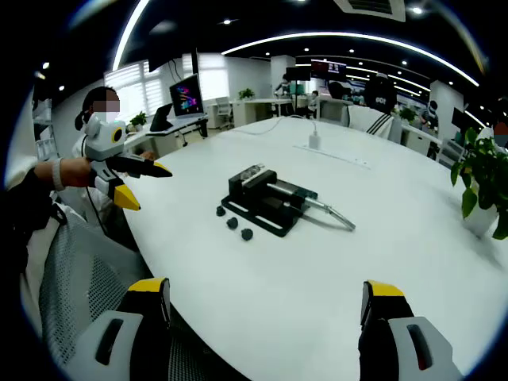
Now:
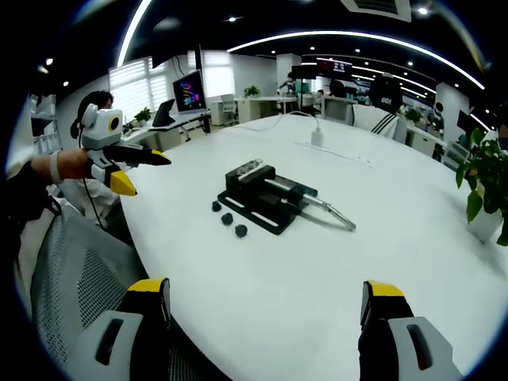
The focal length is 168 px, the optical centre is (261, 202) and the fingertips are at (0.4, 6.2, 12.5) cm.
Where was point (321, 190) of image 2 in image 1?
[320, 192]
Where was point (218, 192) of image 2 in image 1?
[222, 197]
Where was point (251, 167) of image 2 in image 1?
[253, 172]
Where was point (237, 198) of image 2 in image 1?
[241, 202]
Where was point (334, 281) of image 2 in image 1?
[337, 280]
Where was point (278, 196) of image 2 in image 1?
[281, 200]
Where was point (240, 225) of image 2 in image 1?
[245, 229]
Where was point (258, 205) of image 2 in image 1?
[262, 209]
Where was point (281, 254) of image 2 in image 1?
[284, 256]
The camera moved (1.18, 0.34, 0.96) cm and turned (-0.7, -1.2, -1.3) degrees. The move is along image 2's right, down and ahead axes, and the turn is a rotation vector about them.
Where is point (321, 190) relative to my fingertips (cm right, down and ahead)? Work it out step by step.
Match in image 1: (320, 192)
Lens distortion: small
Without the rotation = (320, 192) rotated by (0.7, 1.2, 1.3) degrees = (324, 191)
Shift in x = 324 − 321 = 3 px, too small to triangulate
Depth ≈ 33.9 cm
Right of the camera ≈ 12.5 cm
Down from the camera ≈ -2.6 cm
Offset = (right, down, depth) − fingertips = (12.5, -2.6, 33.9) − (0.4, 6.2, 12.5) = (12.1, -8.8, 21.4) cm
Would the fingertips close on that exact spot? no
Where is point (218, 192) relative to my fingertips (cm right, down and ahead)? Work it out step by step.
Match in image 1: (222, 197)
Lens distortion: small
Without the rotation = (222, 197) rotated by (0.7, 1.2, 1.3) degrees = (226, 194)
Shift in x = 226 − 218 = 8 px, too small to triangulate
Depth ≈ 34.8 cm
Right of the camera ≈ -9.2 cm
Down from the camera ≈ -2.1 cm
Offset = (right, down, depth) − fingertips = (-9.2, -2.1, 34.8) − (0.4, 6.2, 12.5) = (-9.6, -8.3, 22.3) cm
Would the fingertips close on that exact spot? no
